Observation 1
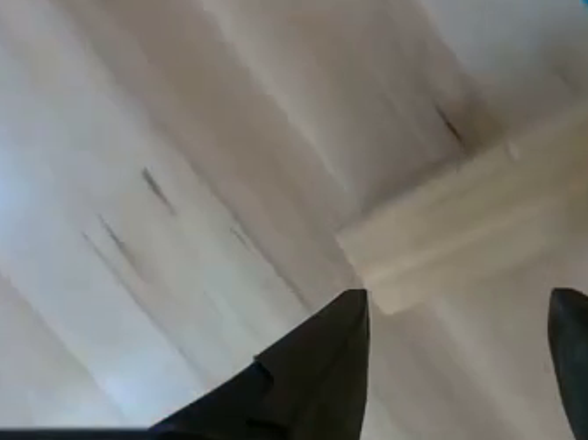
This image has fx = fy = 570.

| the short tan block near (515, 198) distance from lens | 111mm |
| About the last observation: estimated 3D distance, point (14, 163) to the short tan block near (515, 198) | 159mm |
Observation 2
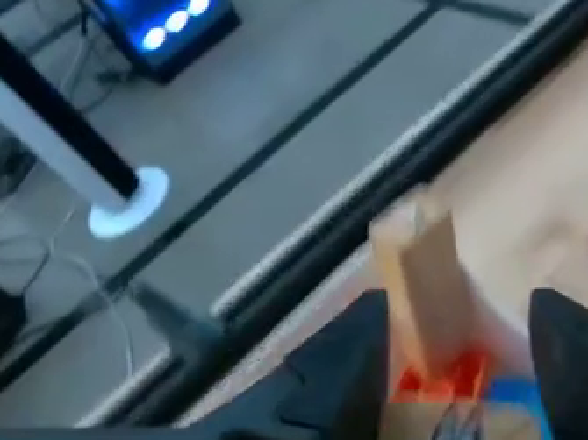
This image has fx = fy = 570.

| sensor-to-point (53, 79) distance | 2971mm |
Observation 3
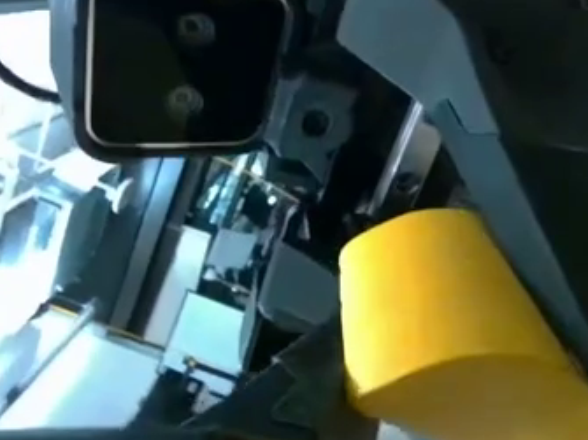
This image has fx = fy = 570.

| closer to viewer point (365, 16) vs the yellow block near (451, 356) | the yellow block near (451, 356) |
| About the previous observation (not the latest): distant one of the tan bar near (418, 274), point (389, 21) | point (389, 21) |
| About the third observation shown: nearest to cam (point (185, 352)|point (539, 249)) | point (539, 249) |
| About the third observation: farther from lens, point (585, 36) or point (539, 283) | point (585, 36) |
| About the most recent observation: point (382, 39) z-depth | 101mm |
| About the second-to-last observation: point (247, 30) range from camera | 2513mm |
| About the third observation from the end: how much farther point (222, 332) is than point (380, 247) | 54mm |
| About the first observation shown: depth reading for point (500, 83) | 119mm |
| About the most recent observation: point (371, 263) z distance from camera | 83mm |
